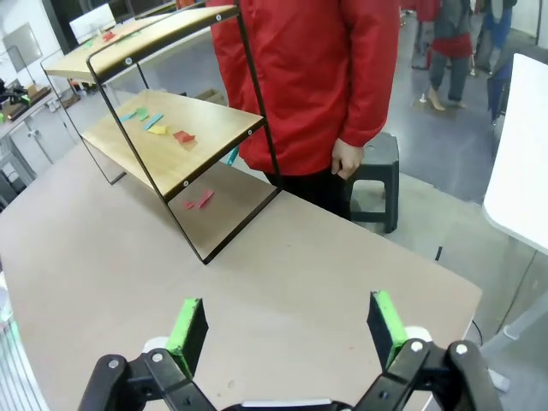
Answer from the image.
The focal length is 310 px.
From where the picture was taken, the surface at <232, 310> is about 44 cm away.
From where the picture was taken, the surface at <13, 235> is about 66 cm away.
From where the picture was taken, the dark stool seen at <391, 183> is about 130 cm away.
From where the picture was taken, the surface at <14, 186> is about 216 cm away.
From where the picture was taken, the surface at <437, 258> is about 128 cm away.
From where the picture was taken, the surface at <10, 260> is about 60 cm away.
